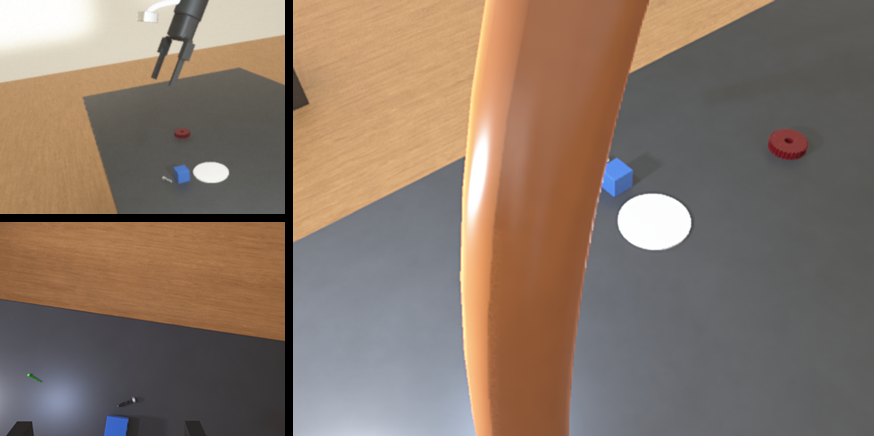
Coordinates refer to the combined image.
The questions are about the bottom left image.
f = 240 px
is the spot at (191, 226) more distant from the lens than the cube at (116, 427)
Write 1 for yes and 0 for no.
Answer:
1
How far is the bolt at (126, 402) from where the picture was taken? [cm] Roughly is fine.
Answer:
Roughly 42 centimeters.
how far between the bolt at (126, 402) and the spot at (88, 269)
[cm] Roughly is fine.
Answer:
Somewhere around 97 centimeters.
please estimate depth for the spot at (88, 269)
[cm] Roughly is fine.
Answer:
124 centimeters, roughly.
